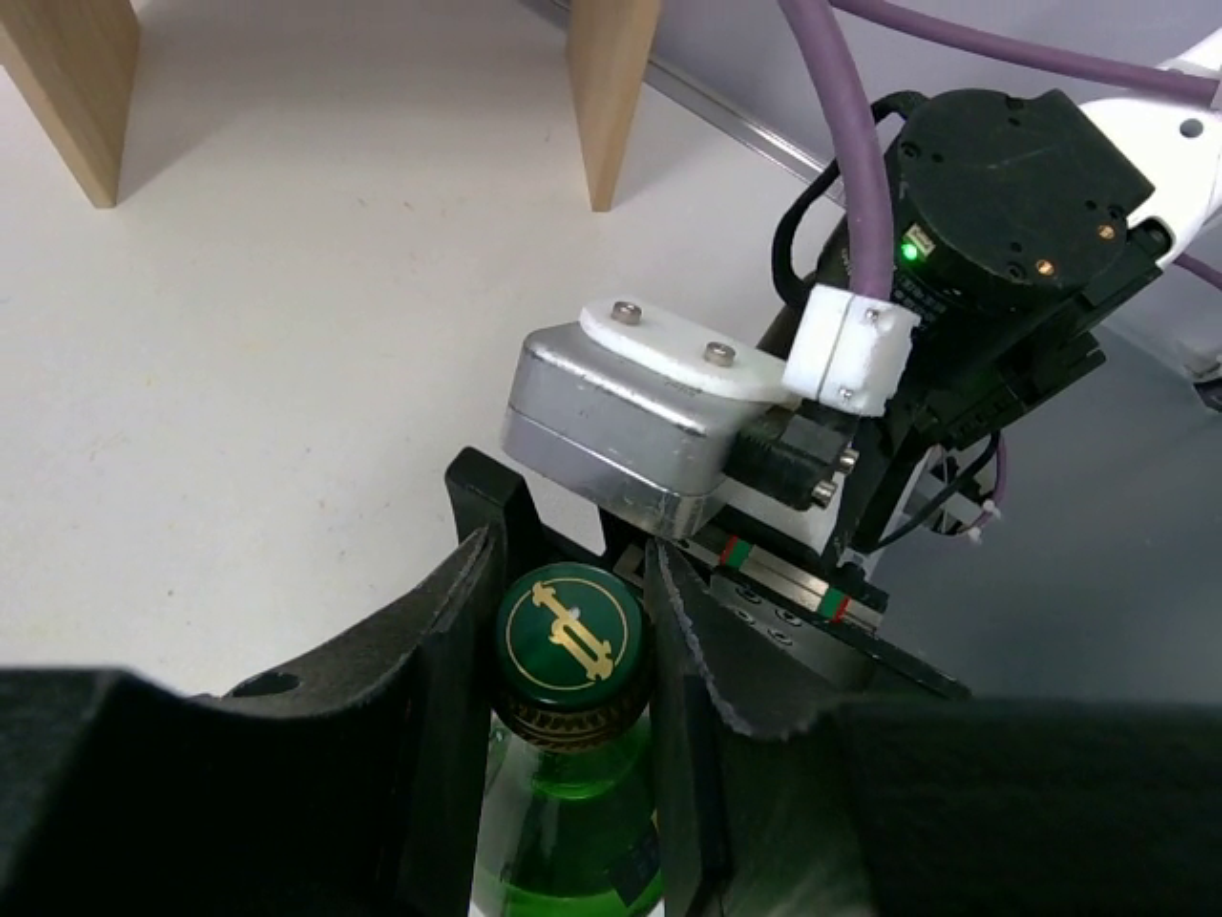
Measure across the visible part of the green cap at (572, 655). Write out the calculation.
Real span ≈ 2.8 cm
Edges: (572, 564), (572, 746)
Span in pixels = 746 − 564 = 182 px
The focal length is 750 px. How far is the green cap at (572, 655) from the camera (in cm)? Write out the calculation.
Depth = focal length × real span ÷ span in pixels = 750 × 2.8 ÷ 182 = 11.5 cm
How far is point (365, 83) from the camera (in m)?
0.655
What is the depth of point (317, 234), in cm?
58.5
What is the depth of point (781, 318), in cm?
24.8
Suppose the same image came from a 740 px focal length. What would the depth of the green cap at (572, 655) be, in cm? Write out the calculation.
Depth = focal length × real span ÷ span in pixels = 740 × 2.8 ÷ 182 = 11.4 cm
